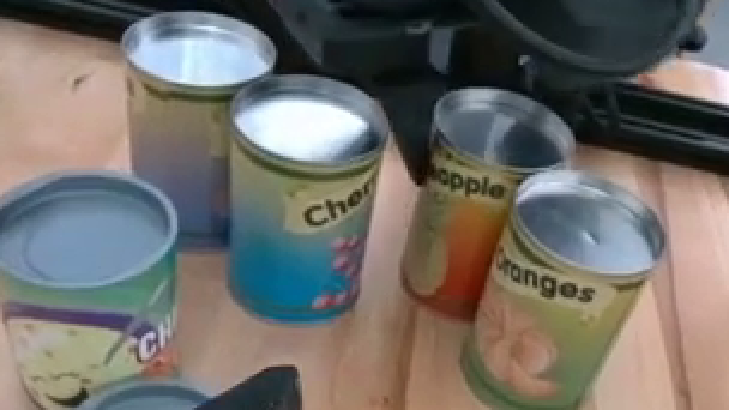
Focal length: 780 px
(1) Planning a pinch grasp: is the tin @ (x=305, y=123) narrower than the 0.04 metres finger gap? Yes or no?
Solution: No.
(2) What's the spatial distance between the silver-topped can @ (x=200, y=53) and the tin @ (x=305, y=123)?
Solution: 0.066 metres.
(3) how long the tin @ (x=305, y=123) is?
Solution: 0.114 metres.
